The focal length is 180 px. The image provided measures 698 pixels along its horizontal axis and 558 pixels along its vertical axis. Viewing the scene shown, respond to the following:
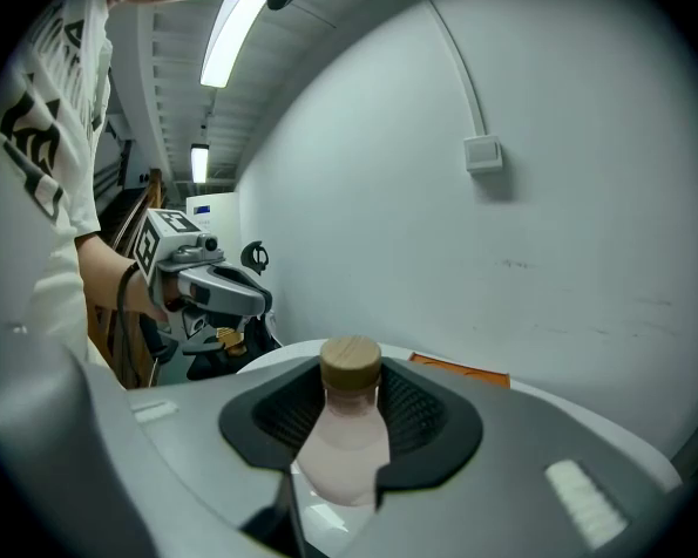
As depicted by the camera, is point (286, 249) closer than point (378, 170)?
No

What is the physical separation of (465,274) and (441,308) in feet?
0.43

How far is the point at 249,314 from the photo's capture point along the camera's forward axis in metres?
0.18

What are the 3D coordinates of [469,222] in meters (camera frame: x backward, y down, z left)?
(-0.409, -0.151, -0.326)

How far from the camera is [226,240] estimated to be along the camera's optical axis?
291.2 cm

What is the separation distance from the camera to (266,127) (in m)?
1.42

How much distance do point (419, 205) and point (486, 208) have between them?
199 mm

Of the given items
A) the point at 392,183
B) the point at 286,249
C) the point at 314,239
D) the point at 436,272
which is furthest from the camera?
the point at 286,249

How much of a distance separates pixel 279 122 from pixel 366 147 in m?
1.21

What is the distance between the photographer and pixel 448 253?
0.47m

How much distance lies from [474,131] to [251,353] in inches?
60.47

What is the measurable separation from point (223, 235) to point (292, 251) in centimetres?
260.6

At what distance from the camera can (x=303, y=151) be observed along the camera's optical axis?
0.95m

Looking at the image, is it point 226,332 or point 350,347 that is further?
point 226,332

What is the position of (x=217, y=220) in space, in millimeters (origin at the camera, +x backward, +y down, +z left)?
(-2762, -1055, 2442)

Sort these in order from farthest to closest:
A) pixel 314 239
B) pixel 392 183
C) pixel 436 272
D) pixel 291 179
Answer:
pixel 291 179
pixel 314 239
pixel 392 183
pixel 436 272

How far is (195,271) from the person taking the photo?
0.18 metres

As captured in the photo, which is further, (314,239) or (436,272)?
(314,239)

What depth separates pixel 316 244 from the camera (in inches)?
38.60

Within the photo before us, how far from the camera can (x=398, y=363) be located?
0.315 feet

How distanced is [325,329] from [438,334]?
0.70 meters

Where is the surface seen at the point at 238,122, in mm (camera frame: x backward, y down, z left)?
(-1612, -2027, 1456)

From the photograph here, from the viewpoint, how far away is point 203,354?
0.76m
